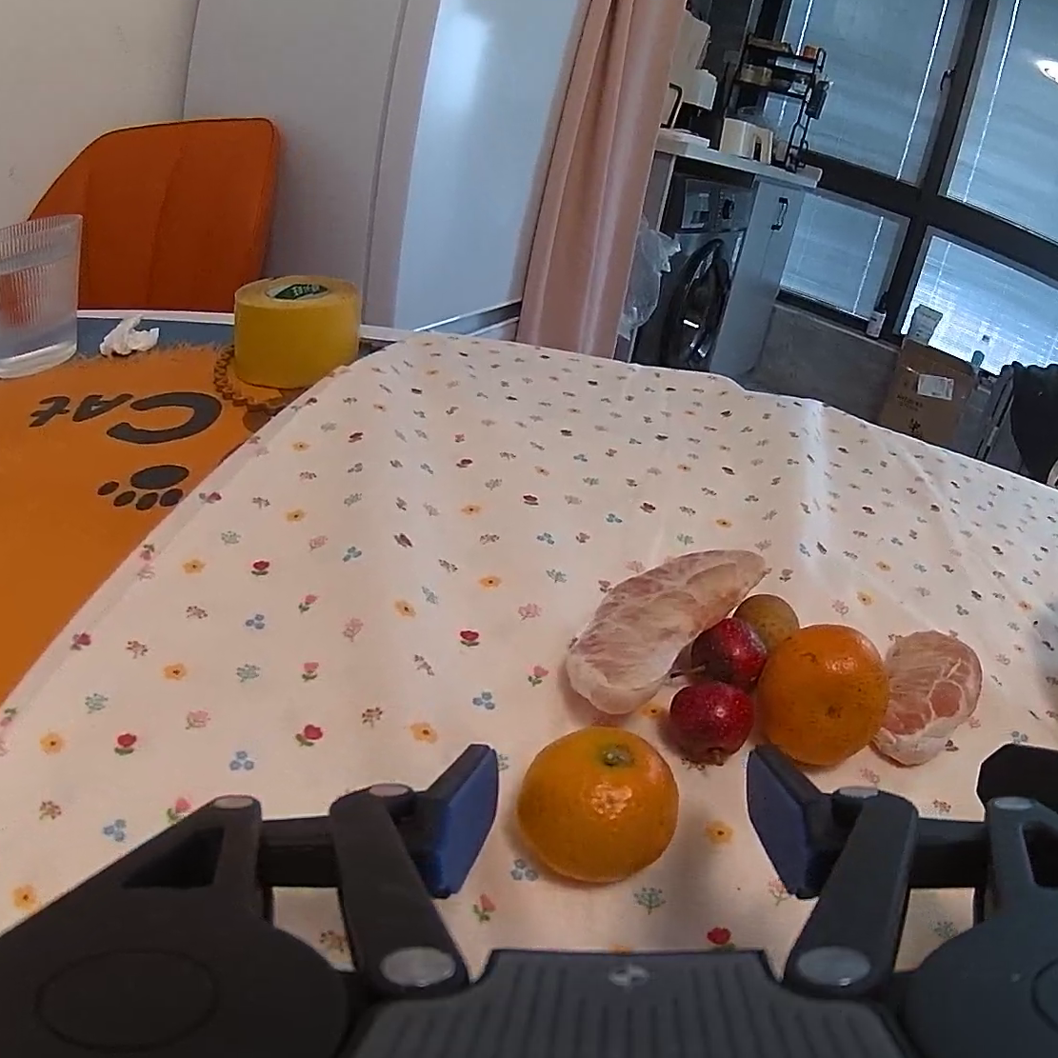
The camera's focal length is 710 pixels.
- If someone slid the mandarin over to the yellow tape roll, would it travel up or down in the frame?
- Up
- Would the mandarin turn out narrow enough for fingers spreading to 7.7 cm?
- Yep
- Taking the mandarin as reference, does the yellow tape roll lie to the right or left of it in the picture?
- Left
